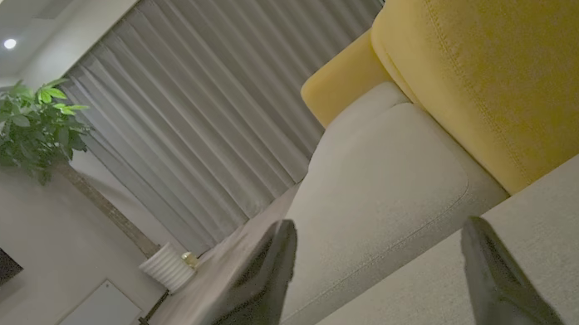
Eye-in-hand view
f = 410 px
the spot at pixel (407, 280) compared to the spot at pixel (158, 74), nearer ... the spot at pixel (407, 280)
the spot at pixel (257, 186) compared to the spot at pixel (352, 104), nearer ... the spot at pixel (352, 104)
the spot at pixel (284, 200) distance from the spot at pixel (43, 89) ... 205 cm
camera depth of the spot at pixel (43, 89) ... 364 cm
